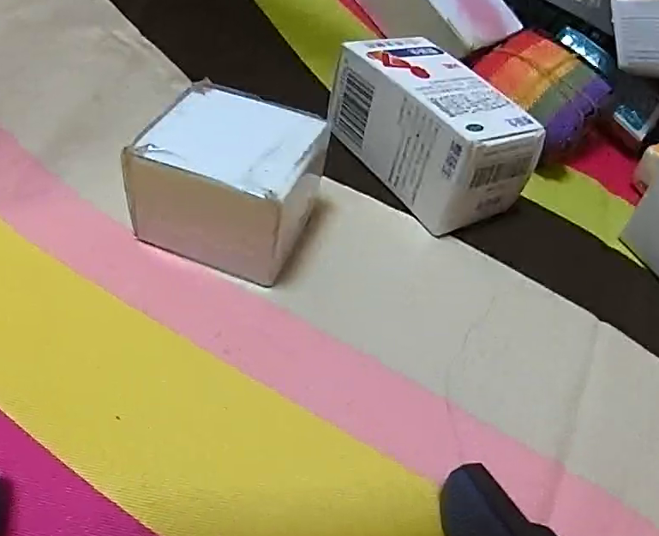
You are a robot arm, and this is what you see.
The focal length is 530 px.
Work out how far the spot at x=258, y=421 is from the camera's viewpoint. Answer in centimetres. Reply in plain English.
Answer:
As far as I can tell, the spot at x=258, y=421 is 12.2 centimeters from the camera.
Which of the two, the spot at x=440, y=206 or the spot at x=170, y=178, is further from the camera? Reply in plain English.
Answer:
Comparing the spot at x=440, y=206 with the spot at x=170, y=178, the object at greater depth is the spot at x=440, y=206.
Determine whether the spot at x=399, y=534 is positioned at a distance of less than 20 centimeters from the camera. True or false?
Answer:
true
